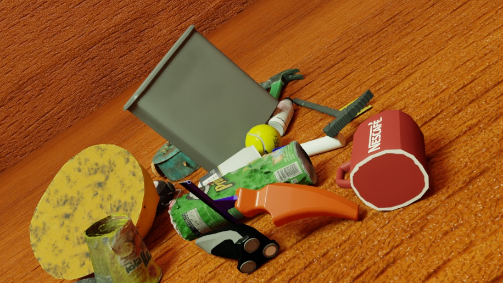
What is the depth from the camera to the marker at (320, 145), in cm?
83.0
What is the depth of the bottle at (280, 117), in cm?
100.5
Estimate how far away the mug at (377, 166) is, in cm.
61.8
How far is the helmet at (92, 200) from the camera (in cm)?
92.4
